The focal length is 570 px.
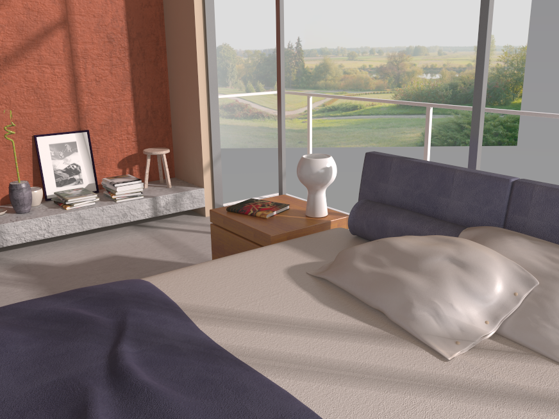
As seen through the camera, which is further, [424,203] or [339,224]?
[339,224]

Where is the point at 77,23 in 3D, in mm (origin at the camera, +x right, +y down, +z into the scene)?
(-1686, -1557, 4735)

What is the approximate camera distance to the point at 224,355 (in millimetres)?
1761

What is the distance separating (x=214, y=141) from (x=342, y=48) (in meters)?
17.0

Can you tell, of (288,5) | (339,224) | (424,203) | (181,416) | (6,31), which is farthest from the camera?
(288,5)

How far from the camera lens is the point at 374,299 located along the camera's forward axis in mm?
2031

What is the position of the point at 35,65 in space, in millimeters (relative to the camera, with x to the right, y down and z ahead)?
(-1987, -1172, 4607)

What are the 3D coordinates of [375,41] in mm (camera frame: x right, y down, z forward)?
(3527, -6154, 20842)

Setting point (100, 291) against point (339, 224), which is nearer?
point (100, 291)

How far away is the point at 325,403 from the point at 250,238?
1600mm

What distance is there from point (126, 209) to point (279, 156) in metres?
1.39

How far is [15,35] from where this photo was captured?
176 inches

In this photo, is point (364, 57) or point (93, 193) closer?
point (93, 193)

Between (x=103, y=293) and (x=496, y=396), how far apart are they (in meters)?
1.43

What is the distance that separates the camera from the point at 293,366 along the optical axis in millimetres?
1712

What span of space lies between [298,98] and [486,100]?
23.0 ft

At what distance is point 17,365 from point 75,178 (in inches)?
136

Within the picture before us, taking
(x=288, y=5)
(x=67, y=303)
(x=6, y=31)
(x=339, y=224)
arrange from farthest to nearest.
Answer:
1. (x=288, y=5)
2. (x=6, y=31)
3. (x=339, y=224)
4. (x=67, y=303)

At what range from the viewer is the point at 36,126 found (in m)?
4.71

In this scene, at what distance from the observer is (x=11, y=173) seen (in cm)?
467

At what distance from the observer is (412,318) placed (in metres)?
1.89

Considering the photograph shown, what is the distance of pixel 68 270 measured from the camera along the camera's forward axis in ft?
13.1

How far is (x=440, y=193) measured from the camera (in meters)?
2.59
